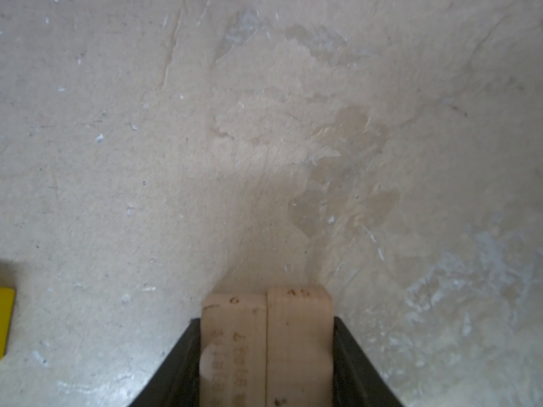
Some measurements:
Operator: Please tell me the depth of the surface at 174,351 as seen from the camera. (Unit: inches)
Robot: 3.0 inches
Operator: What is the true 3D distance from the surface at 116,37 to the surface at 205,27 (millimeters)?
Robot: 40 millimeters
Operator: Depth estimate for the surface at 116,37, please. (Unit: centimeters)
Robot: 10.0 centimeters
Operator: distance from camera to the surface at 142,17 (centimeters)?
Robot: 10.1 centimeters
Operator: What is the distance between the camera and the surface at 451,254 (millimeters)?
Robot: 105 millimeters
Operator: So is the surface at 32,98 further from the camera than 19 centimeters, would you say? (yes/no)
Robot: no
